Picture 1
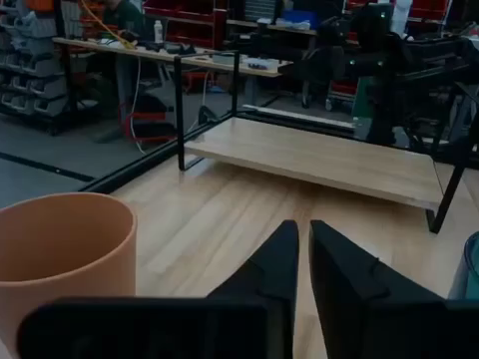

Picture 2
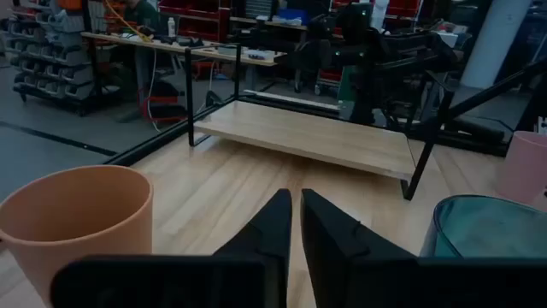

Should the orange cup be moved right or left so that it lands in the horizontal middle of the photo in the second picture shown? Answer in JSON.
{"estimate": "right"}
